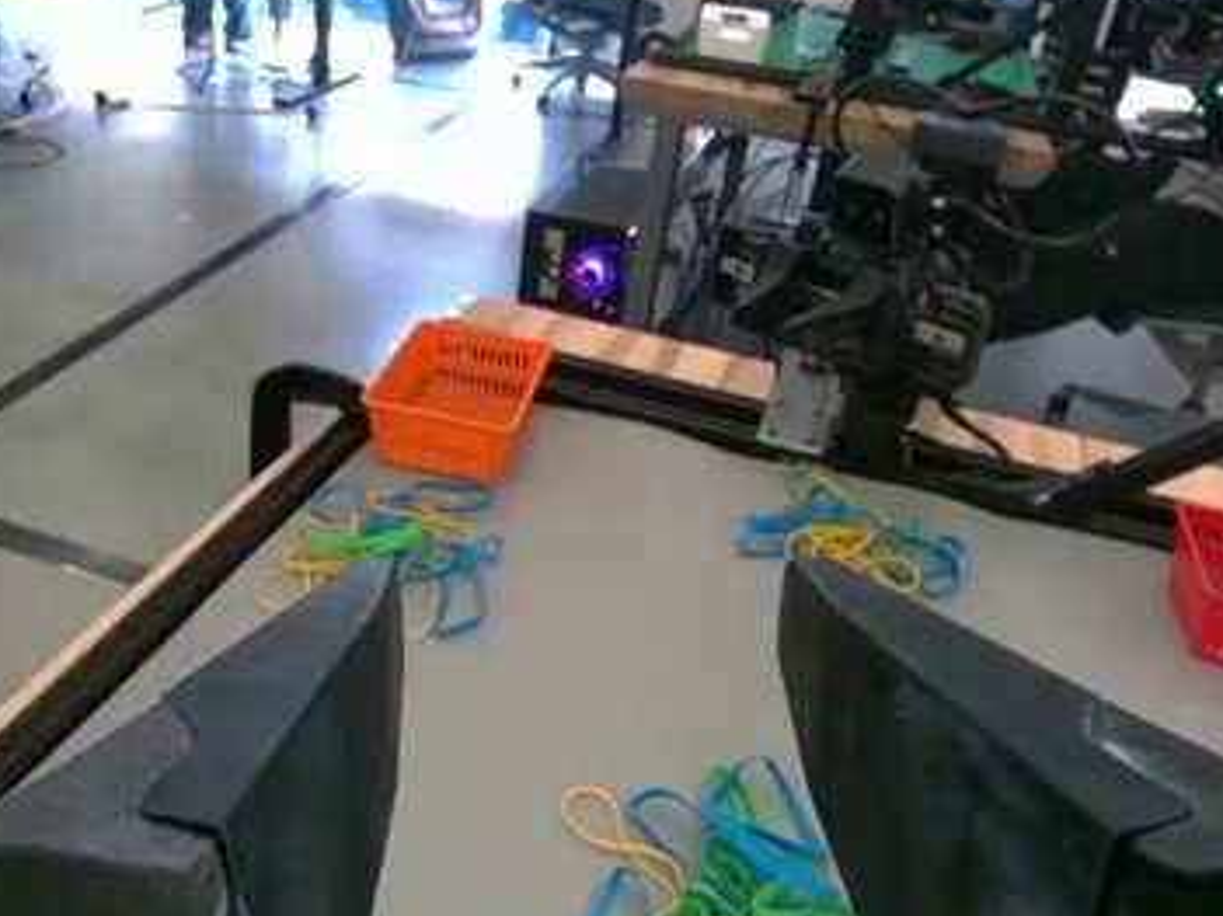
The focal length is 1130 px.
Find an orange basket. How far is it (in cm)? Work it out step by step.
Position in the image: (458, 384)
Edges: (373, 382), (522, 415)
Size in the image = √((522 - 373)² + (415 - 382)²) = 153 px
Physical size ≈ 12.2 cm
Depth = focal length × physical size / size in the image = 1130 × 12.2 / 153 = 90.1 cm
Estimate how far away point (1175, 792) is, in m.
0.062
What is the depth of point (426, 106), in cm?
464.8
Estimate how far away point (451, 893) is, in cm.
51.9
